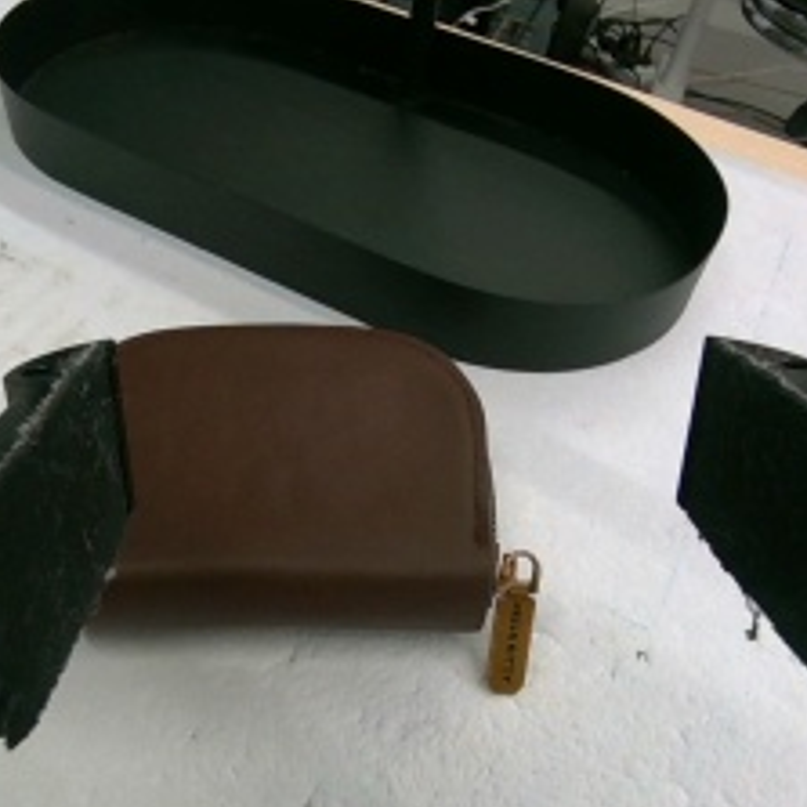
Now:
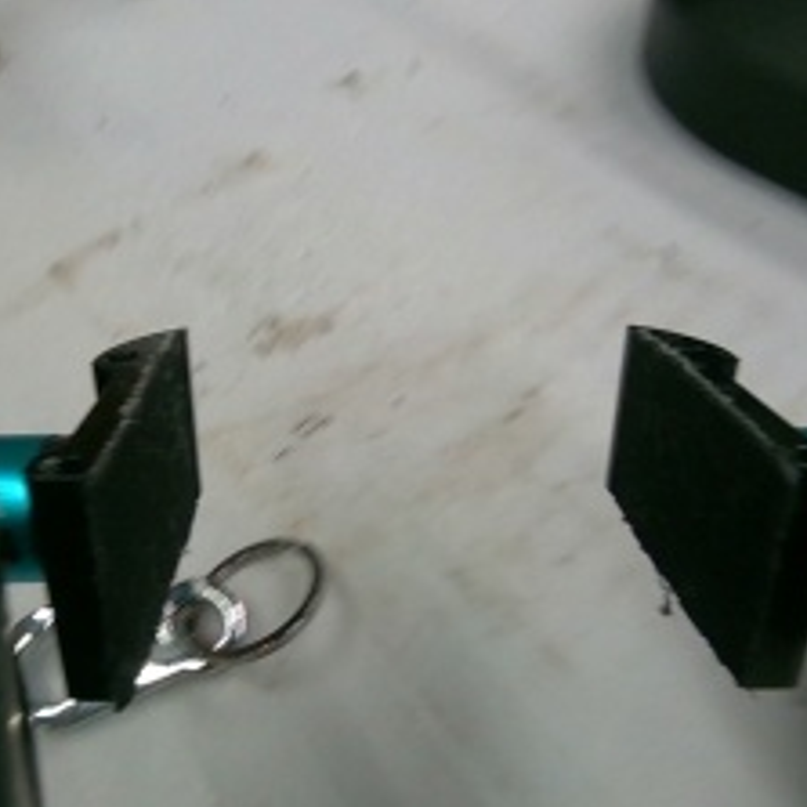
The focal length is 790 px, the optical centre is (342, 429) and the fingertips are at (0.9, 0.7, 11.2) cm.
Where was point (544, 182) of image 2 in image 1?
out of view
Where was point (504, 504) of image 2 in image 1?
out of view
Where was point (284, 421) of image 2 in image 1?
out of view
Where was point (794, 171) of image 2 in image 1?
[93, 185]
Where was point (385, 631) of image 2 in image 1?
out of view
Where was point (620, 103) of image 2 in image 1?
out of view
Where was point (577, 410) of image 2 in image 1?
out of view
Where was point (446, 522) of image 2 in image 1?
out of view
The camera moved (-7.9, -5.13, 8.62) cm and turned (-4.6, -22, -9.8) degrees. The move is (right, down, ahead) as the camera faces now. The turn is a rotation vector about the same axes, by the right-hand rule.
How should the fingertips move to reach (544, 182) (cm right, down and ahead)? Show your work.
In image 1: out of view, so can't triangulate
Estimated depth ≈ 22.4 cm
Right of the camera = (x - centre x) · depth / focal length = (544 - 342) · 22.4 / 790 = 5.7 cm
Down from the camera = (y - centre y) · depth / focal length = (182 - 429) · 22.4 / 790 = -7.0 cm
Offset = (right, down, depth) - fingertips = (5.7, -7.0, 22.4) - (0.9, 0.7, 11.2) = (4.8, -7.7, 11.2) cm
Between the fingers? no
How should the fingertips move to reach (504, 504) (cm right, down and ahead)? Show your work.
In image 1: out of view, so can't triangulate
Estimated depth ≈ 16.5 cm
Right of the camera = (x - centre x) · depth / focal length = (504 - 342) · 16.5 / 790 = 3.4 cm
Down from the camera = (y - centre y) · depth / focal length = (504 - 429) · 16.5 / 790 = 1.6 cm
Offset = (right, down, depth) - fingertips = (3.4, 1.6, 16.5) - (0.9, 0.7, 11.2) = (2.5, 0.9, 5.3) cm
Between the fingers? no
